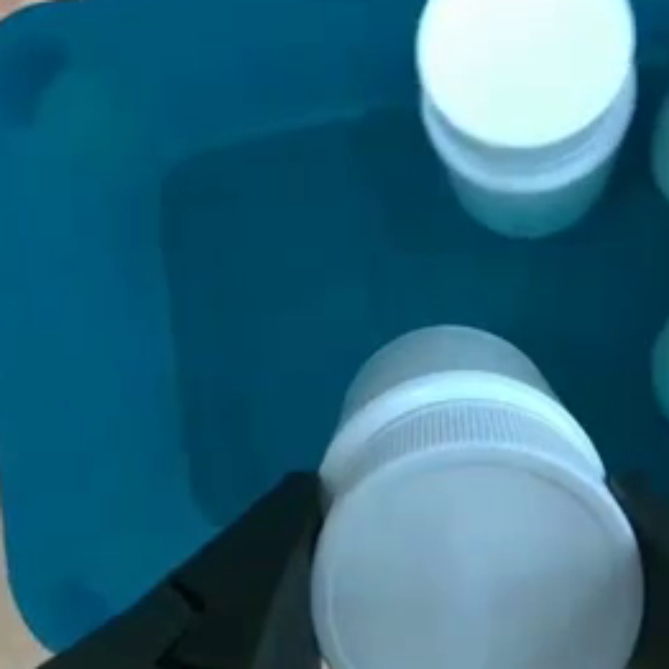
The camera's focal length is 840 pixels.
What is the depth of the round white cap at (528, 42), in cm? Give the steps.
True size ≈ 3.7 cm
Edge pixels: (417, 42), (631, 42)
Size in the image = 631 - 417 = 214 px
Depth = focal length * true size / size in the image = 840 * 3.7 / 214 = 14.5 cm
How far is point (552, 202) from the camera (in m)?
0.177
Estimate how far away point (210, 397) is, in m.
0.224
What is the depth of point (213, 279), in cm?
22.4
